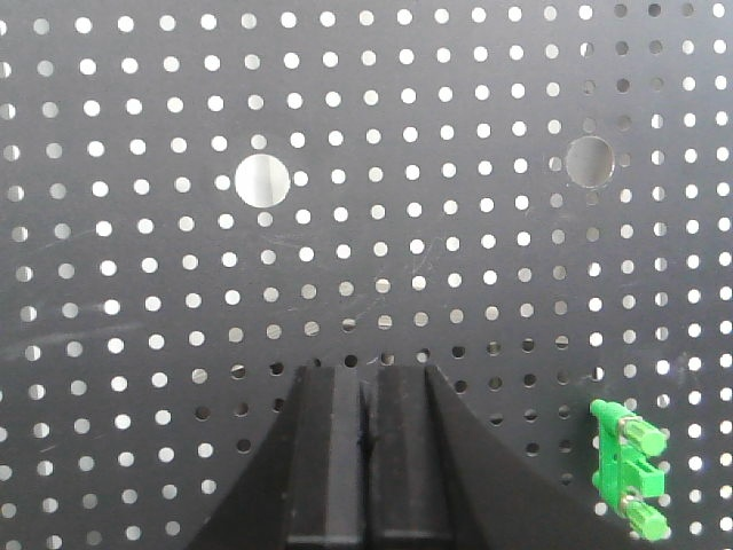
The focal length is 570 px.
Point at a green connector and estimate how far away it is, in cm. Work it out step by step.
Pixel: (624, 480)
Edge pixels: (628, 409), (630, 522)
Apparent span = sqrt((630 - 628)**2 + (522 - 409)**2) = 113 px
Real span ~ 4.1 cm
Distance from the camera = focal length * real span / apparent span = 570 * 4.1 / 113 = 20.7 cm
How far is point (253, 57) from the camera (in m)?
0.22
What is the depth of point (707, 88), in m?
0.24
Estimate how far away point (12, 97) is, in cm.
21.4
